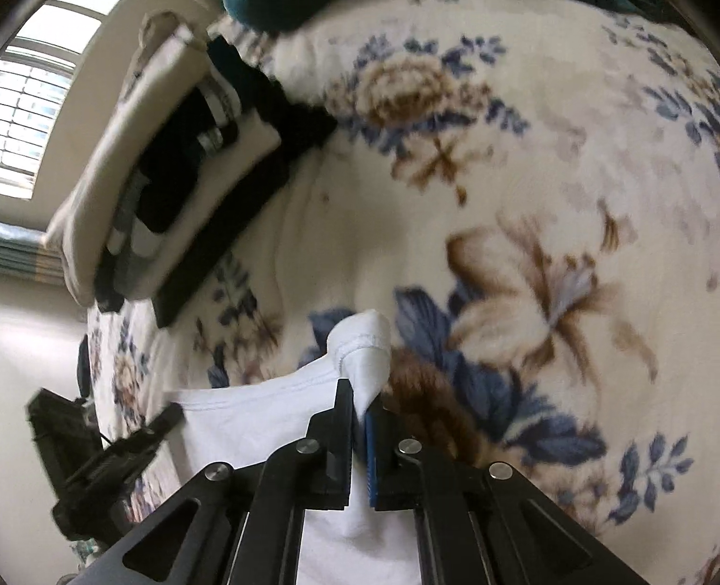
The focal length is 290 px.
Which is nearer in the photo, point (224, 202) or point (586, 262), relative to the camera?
point (586, 262)

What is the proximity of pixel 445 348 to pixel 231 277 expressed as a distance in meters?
0.221

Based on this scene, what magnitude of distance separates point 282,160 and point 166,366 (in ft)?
0.987

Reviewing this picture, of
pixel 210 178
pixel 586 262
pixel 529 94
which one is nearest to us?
pixel 586 262

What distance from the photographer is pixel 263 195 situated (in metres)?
0.266

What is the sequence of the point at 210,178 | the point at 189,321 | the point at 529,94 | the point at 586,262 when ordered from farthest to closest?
the point at 189,321
the point at 210,178
the point at 529,94
the point at 586,262

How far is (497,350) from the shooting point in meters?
0.155

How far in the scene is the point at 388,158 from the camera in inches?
8.67

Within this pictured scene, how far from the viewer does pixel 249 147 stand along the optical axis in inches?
8.71

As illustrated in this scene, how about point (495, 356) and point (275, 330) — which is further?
point (275, 330)

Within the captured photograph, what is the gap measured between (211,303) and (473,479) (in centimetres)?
30.0

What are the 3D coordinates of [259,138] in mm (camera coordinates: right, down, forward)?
(-87, -136, 219)

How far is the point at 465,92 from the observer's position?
0.643ft

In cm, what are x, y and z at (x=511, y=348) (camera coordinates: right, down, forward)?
(8.8, 3.1, 15.2)

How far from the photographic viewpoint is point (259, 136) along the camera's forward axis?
0.218 m

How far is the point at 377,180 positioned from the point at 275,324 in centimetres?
14.5

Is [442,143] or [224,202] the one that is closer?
[442,143]

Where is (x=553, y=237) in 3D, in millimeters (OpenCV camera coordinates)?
(120, -36, 150)

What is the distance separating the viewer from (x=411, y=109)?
218 mm

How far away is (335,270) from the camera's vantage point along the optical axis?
0.729 ft

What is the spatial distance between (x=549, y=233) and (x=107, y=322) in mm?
840

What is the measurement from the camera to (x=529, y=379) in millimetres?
141

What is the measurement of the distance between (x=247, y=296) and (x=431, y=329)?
17.4cm
